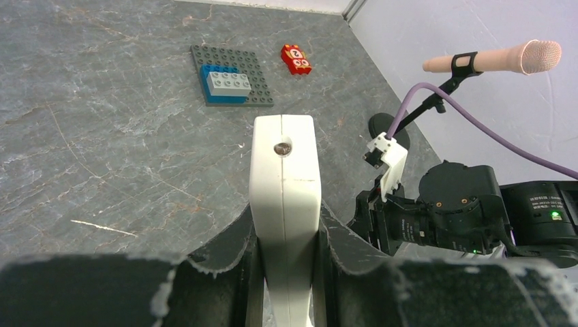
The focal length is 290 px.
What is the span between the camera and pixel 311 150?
87mm

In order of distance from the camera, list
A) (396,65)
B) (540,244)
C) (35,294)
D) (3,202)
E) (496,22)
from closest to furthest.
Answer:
(35,294) < (540,244) < (3,202) < (496,22) < (396,65)

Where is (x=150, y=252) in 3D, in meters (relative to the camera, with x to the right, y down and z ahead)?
(-0.170, 0.106, 0.348)

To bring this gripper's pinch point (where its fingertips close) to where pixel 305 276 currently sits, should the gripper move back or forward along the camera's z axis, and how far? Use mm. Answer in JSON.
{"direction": "back", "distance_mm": 37}

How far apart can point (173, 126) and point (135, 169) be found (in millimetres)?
89

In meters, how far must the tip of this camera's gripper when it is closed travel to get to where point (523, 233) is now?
0.281

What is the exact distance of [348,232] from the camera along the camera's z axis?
95 millimetres

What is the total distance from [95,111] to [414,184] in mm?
613

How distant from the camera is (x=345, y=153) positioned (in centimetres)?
59.4

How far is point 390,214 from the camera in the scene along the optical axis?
37.3 cm

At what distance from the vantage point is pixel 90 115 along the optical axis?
1.272 ft

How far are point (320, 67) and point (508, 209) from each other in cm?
49.6

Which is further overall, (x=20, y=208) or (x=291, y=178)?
(x=20, y=208)

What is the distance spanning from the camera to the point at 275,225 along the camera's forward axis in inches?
3.51

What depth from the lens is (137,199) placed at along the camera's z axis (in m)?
0.368

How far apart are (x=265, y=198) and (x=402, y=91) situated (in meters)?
0.826

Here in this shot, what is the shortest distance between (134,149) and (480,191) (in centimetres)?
41.0

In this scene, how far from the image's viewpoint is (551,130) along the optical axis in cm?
62.7

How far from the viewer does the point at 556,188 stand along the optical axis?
11.75 inches

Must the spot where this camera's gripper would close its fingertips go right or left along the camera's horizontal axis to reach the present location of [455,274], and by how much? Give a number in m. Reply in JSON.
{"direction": "right", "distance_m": 0.021}

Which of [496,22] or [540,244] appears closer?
[540,244]

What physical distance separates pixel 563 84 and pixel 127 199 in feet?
2.692

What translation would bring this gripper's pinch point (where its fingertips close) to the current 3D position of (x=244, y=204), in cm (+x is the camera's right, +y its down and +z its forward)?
(-7.1, 4.0, 28.6)

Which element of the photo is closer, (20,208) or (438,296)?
(438,296)

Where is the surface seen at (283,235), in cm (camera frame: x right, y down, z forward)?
(-0.3, 2.3, 9.2)

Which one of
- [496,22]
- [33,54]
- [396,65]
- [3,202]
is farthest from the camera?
[396,65]

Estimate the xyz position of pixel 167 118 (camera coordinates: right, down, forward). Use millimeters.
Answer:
(-190, -68, 440)
